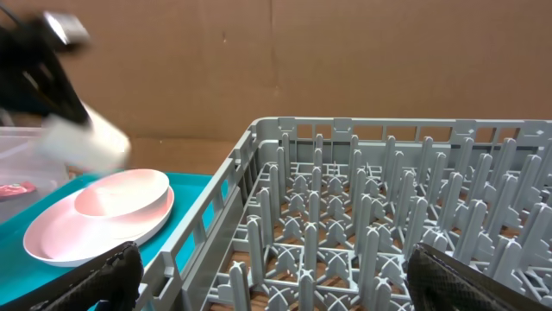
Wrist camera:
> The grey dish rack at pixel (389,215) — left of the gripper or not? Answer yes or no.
no
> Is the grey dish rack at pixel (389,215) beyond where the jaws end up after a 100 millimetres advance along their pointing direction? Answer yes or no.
yes
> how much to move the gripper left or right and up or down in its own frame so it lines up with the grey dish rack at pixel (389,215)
160 millimetres to the right, 168 millimetres down
